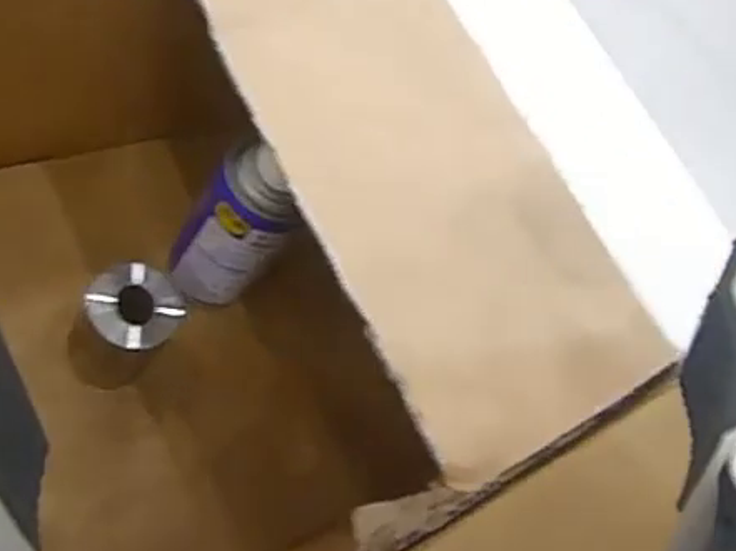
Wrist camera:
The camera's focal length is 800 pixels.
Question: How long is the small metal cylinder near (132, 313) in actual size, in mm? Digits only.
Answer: 58

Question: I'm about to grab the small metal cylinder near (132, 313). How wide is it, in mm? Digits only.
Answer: 37

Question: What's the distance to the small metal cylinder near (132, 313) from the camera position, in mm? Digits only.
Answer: 344

